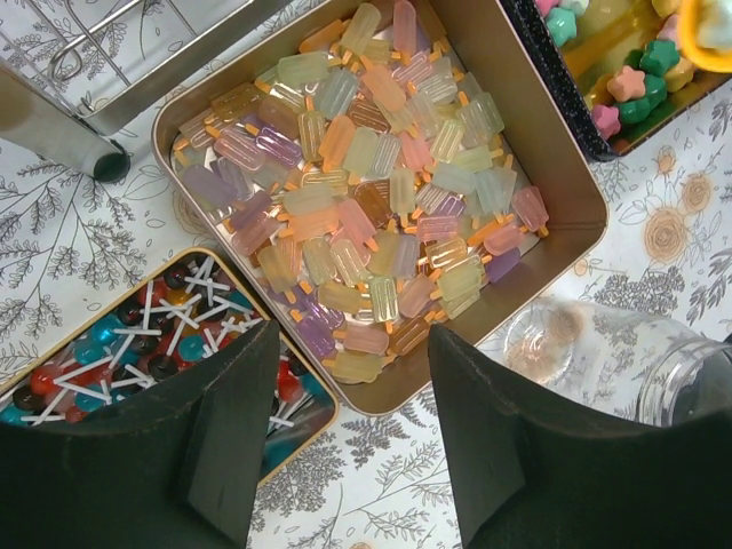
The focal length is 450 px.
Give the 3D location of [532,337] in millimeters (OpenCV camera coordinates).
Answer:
(123, 42, 313)

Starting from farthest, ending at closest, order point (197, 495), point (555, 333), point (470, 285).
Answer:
point (555, 333), point (470, 285), point (197, 495)

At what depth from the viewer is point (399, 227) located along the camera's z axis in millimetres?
278

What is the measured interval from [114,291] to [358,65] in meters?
0.187

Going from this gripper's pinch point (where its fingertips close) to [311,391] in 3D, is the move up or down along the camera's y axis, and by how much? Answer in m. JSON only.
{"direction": "down", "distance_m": 0.049}

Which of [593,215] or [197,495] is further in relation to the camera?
[593,215]

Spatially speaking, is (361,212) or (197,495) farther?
(361,212)

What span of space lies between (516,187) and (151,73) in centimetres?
22.1

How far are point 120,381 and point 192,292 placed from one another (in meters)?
0.057

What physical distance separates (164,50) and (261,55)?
0.067 meters

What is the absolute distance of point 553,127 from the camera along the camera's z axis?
24.6cm

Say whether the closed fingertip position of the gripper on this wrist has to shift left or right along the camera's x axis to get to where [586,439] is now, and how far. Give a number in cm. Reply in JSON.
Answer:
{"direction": "right", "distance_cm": 2.6}

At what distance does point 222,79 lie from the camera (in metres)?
0.209

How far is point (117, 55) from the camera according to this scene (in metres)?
0.235

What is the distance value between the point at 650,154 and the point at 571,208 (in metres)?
0.107

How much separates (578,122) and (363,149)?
12.3 cm

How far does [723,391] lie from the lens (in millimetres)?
211

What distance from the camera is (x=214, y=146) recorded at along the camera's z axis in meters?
0.239

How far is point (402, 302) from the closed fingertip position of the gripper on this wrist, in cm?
13.1

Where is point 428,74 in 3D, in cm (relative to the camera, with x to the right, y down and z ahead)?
(4.2, -12.1, 26.5)

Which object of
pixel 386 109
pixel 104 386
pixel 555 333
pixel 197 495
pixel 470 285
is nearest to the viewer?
pixel 197 495

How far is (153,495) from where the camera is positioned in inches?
2.42

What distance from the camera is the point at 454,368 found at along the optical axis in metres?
0.110

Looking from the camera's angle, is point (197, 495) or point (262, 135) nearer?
point (197, 495)

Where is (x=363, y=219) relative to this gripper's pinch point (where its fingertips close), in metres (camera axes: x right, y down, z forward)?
(0.005, -0.053, 0.117)

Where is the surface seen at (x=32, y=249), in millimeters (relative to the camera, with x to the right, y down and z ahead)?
(-172, -15, 235)

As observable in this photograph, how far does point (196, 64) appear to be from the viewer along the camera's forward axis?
0.646ft
